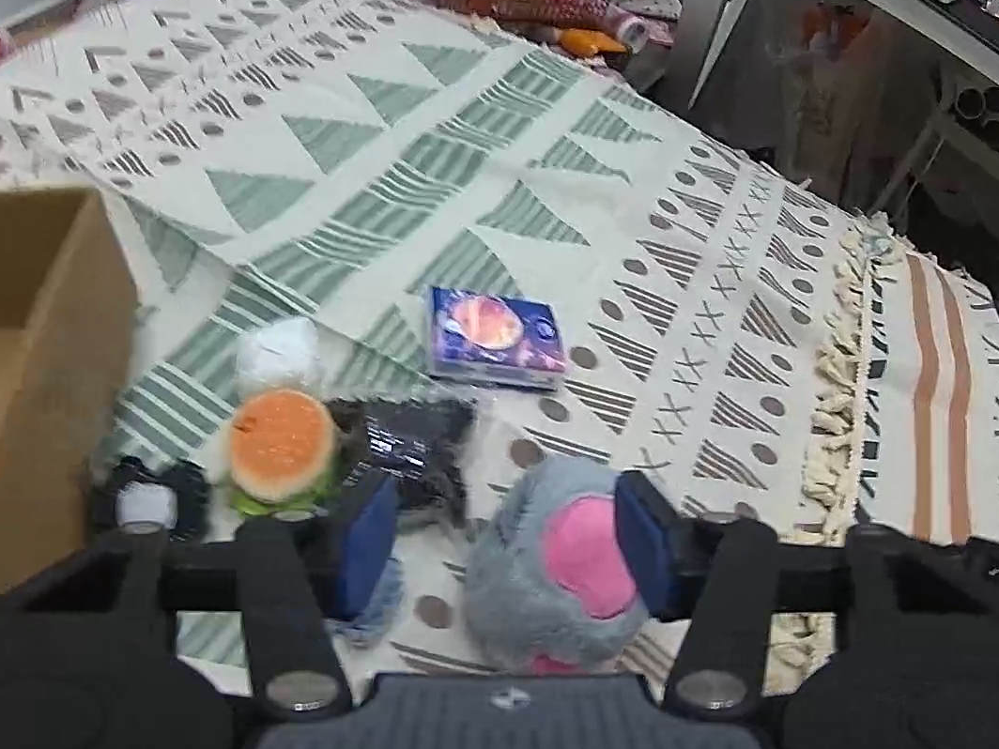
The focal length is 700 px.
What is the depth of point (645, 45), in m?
0.795
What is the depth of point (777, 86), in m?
0.893
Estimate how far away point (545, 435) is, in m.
0.357
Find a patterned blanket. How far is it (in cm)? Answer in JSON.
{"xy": [422, 145], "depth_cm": 50.8}
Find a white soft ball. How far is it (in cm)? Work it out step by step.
Pixel: (279, 351)
Endpoints: (234, 360), (323, 356)
Span in pixels = √((323 − 234)² + (360 − 356)²) = 89 px
Physical span ≈ 4.4 cm
Depth = focal length × physical span / span in pixels = 700 × 4.4 / 89 = 34.6 cm
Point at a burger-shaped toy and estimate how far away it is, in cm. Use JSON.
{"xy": [282, 450], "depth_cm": 28.8}
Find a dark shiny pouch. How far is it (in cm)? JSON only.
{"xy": [413, 445], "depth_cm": 30.3}
